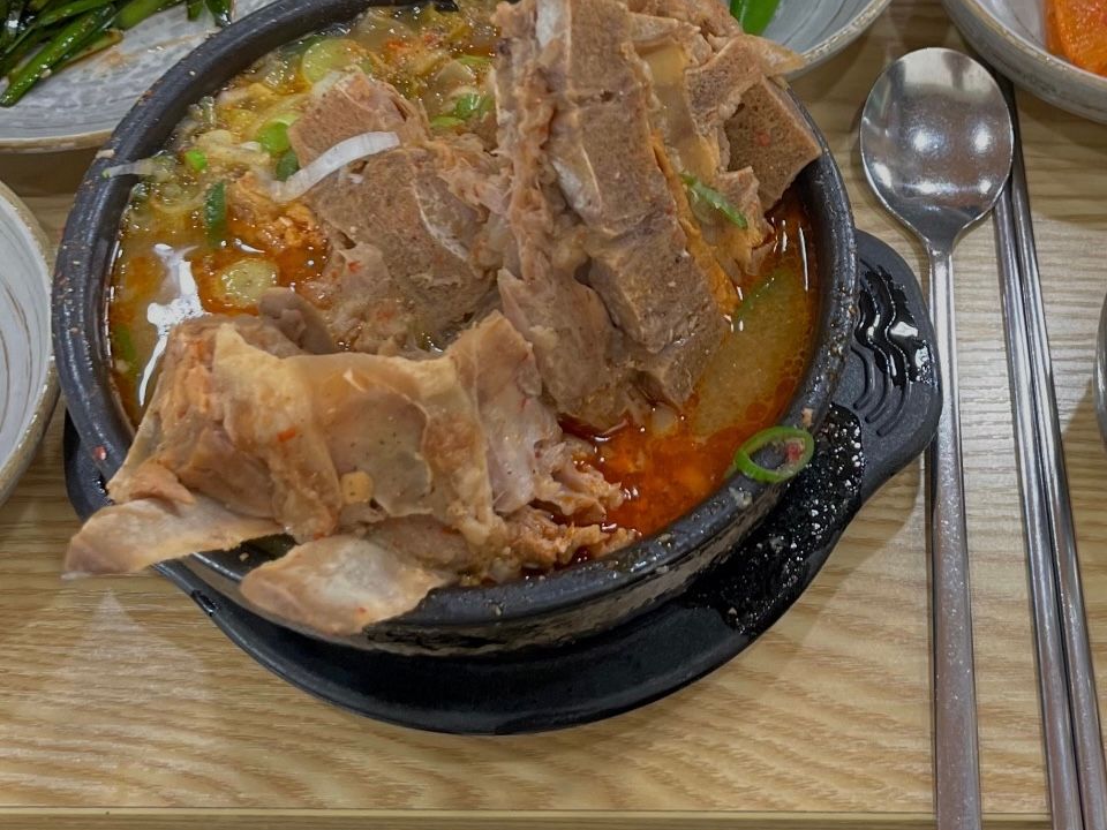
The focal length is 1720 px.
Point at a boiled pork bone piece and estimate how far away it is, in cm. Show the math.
Pixel: (346, 470)
Opposite edges: (121, 470), (620, 492)
Apparent span = sqrt((620 - 121)^2 + (492 - 470)^2) = 499 px
Actual span: about 9.0 cm
Depth = focal length * actual span / apparent span = 1720 * 9.0 / 499 = 31.0 cm
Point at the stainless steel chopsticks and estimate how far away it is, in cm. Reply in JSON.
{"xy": [1048, 541], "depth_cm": 40.2}
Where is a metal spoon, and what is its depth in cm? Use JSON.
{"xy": [936, 203], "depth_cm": 44.5}
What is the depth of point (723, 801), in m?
0.374
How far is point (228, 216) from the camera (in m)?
0.370
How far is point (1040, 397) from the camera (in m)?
0.423
